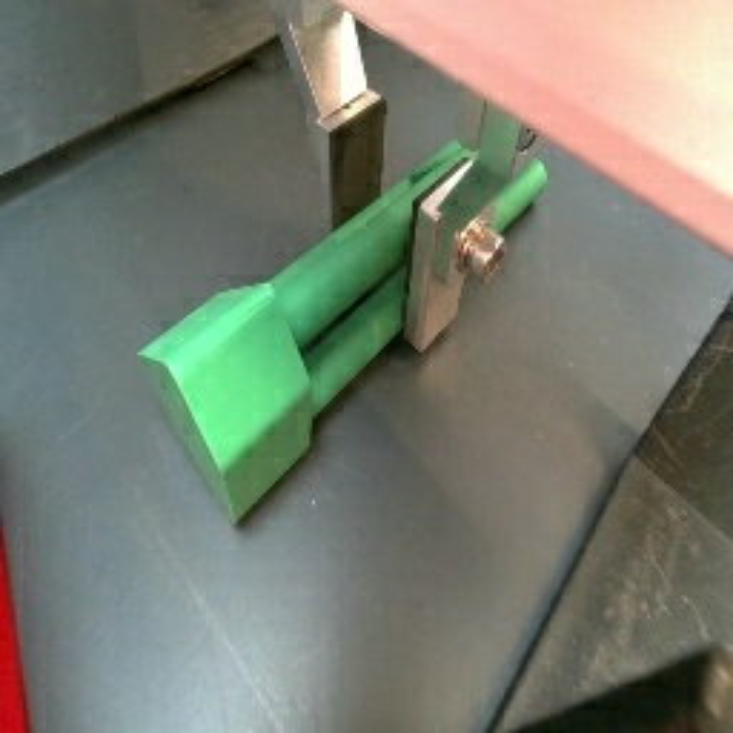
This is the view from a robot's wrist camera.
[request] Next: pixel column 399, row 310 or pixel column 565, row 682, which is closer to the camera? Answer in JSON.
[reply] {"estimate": "pixel column 565, row 682"}
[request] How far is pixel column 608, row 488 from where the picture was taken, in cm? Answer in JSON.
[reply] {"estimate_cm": 12.6}
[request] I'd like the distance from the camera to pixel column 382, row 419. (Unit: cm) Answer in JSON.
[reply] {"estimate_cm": 13.3}
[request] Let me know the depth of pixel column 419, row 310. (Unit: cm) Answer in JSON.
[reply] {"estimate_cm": 12.1}
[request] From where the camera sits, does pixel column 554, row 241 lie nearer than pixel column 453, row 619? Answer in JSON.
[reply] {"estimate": false}
